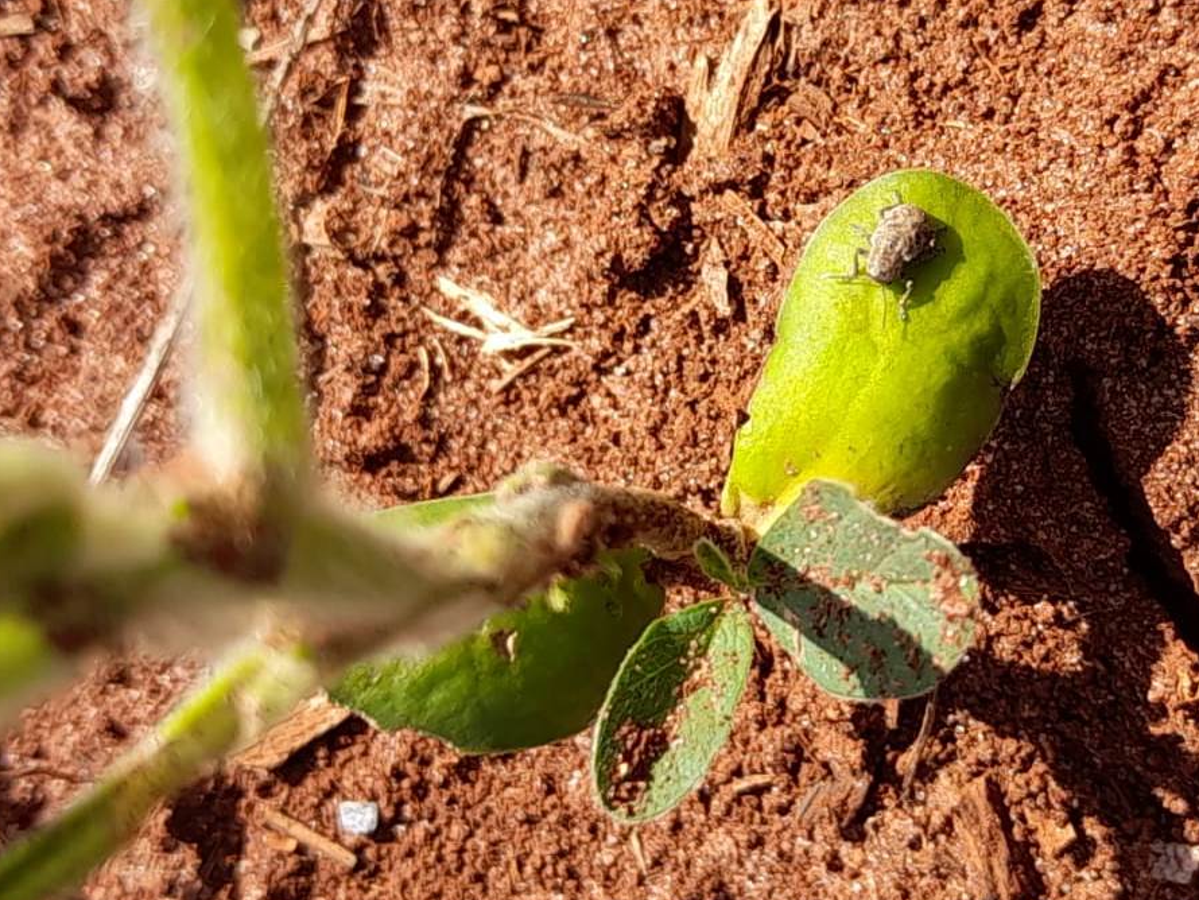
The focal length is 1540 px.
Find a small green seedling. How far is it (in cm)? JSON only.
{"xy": [780, 534], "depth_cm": 7.8}
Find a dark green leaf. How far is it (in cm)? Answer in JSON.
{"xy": [512, 655], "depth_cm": 8.1}
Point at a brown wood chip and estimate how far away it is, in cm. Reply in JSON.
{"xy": [986, 849], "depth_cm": 9.8}
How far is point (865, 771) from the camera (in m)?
0.100
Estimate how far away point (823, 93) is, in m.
0.105
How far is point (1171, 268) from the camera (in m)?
0.093
